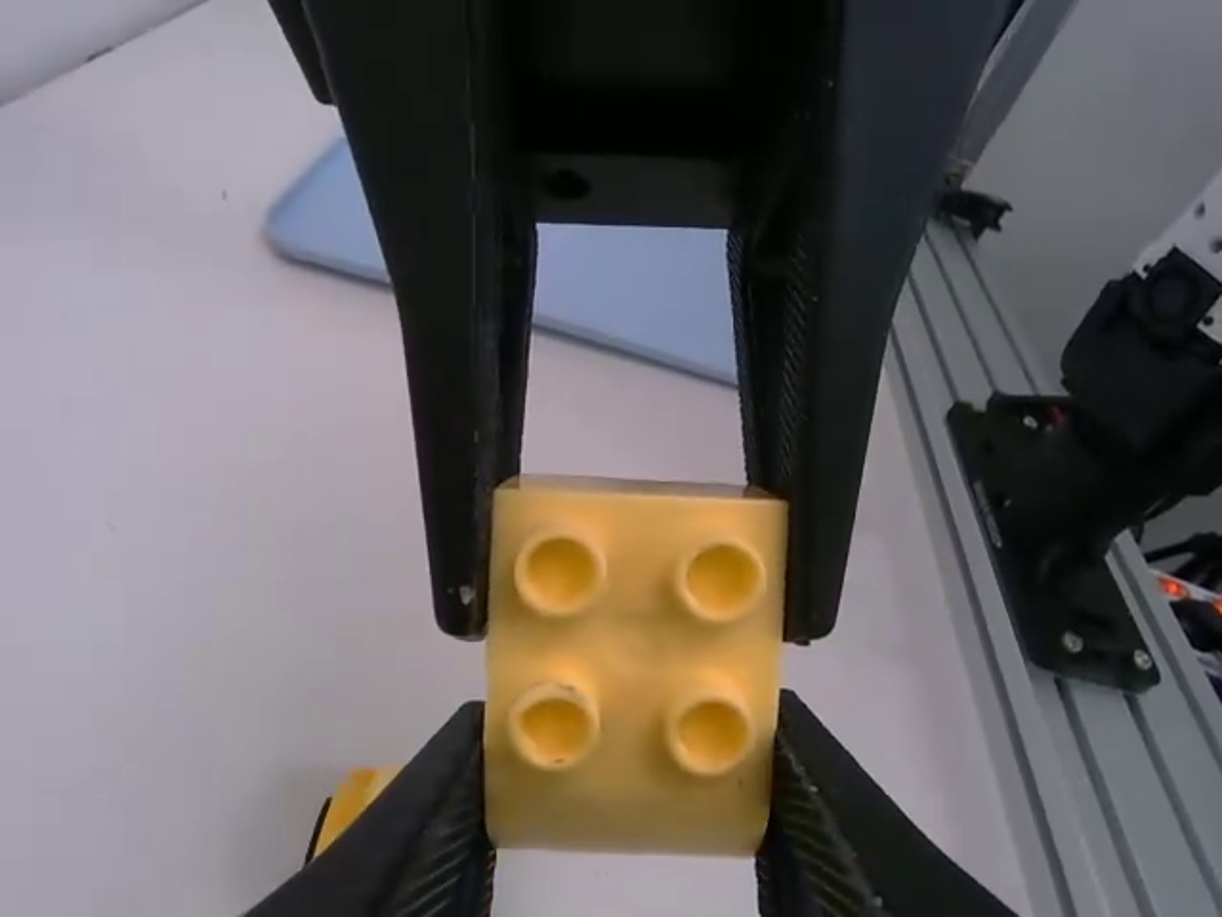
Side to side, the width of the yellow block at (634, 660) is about 3.1 cm.
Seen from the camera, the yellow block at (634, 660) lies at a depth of 7.7 cm.
